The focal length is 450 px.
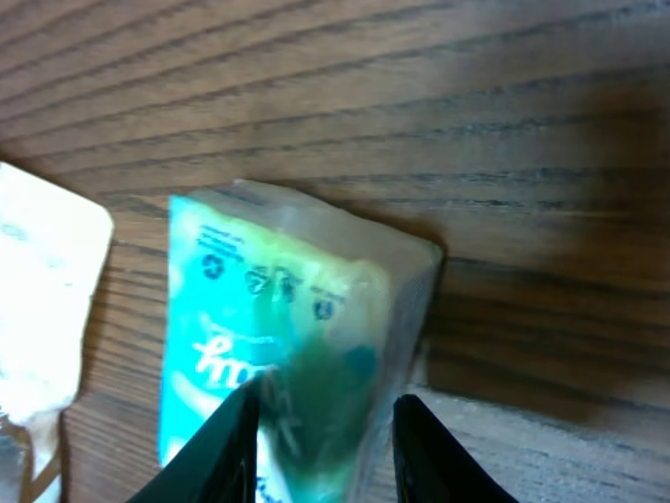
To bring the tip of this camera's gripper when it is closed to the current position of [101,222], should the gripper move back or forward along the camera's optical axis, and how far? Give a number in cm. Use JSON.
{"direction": "forward", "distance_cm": 4.3}

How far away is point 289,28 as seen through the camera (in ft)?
0.316

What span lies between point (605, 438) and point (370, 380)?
5.2 centimetres

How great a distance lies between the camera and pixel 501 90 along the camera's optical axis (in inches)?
3.21

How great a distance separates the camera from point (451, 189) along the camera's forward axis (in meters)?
0.090

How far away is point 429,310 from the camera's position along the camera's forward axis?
3.91 inches

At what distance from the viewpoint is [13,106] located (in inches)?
5.69

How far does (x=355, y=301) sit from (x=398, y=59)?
0.049m

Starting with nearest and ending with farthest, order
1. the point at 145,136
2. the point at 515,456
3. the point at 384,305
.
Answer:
the point at 384,305 → the point at 515,456 → the point at 145,136

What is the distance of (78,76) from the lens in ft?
0.419

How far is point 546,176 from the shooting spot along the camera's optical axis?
8.2cm

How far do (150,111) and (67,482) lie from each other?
0.555 feet

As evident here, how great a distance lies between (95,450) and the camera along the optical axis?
0.178 m

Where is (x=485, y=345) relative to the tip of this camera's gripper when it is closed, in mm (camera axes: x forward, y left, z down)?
(1, -32, -14)

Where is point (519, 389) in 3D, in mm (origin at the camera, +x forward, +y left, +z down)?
(95, -39, 29)

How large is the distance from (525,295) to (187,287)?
0.220 feet

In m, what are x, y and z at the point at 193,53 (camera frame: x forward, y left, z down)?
(0.109, 0.034, -0.048)

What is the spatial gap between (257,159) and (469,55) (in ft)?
0.172

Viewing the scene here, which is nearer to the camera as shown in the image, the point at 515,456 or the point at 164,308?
the point at 515,456

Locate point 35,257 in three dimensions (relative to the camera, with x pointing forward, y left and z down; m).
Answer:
(0.140, 0.093, 0.002)

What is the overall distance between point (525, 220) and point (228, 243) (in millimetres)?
56

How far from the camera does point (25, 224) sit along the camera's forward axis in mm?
140

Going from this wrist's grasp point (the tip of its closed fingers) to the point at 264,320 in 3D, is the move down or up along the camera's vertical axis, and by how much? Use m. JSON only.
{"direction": "up", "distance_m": 0.022}

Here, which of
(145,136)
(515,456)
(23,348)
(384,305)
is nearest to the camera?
(384,305)

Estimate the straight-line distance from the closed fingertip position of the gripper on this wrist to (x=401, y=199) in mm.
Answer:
48

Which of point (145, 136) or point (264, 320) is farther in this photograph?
point (145, 136)

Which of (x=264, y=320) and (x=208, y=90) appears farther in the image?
(x=208, y=90)
